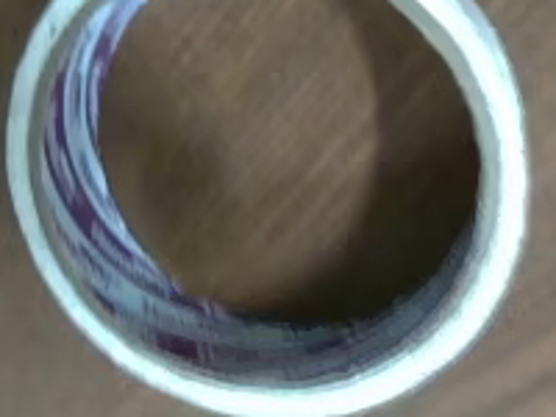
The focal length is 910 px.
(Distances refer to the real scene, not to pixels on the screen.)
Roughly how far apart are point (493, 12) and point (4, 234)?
11.2cm

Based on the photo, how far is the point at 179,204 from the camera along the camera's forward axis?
0.19 metres

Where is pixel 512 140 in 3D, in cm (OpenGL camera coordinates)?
(4.0, 1.2, -15.2)

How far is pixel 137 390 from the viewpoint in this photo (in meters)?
0.20

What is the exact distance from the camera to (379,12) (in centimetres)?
16.5

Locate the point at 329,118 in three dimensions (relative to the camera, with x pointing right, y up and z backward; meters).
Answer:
(0.010, 0.017, -0.174)

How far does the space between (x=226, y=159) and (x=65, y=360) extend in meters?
0.06

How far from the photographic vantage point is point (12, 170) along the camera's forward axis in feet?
0.54

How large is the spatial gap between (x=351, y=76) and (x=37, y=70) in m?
0.06

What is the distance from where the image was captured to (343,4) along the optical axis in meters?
0.17

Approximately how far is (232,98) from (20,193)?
0.04 metres

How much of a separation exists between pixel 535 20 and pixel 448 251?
0.156 feet

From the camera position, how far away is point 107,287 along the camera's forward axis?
17.6 centimetres

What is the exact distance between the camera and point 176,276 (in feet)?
0.63

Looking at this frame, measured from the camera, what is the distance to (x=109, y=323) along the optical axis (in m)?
0.17

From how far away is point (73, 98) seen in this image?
6.73 inches

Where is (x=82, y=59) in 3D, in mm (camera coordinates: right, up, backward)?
(-35, 27, -168)
